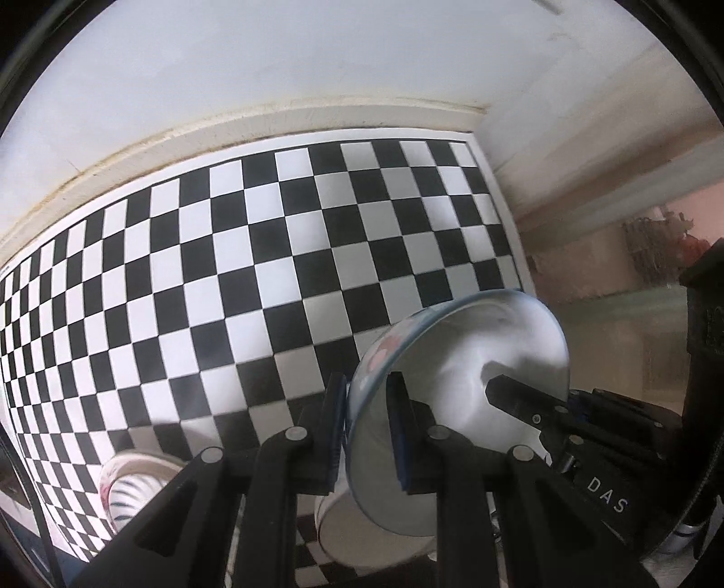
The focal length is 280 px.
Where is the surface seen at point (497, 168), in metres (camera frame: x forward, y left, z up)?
(0.402, -0.239, 0.242)

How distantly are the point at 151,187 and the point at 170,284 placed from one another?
122 mm

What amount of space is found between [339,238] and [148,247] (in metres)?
0.201

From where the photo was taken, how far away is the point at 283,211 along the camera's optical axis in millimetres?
254

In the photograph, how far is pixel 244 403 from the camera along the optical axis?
8.90 inches

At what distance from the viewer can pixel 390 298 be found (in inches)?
10.58

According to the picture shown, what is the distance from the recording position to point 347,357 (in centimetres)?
25.2

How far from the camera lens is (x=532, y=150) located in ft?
1.090

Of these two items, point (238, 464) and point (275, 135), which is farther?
point (275, 135)

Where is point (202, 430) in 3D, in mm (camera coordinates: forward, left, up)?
(212, 150, -117)

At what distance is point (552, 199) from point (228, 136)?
0.469 m

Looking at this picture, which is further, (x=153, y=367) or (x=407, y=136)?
(x=407, y=136)

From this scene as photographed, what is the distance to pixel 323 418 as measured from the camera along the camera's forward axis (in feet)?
0.275

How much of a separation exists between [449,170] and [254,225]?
0.794 feet

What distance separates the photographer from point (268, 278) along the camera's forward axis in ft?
0.802

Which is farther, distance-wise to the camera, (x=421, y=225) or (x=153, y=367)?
(x=421, y=225)

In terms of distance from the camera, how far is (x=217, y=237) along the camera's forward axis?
23.7 centimetres

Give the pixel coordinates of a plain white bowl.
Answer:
(362, 534)

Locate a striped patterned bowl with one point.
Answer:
(131, 489)
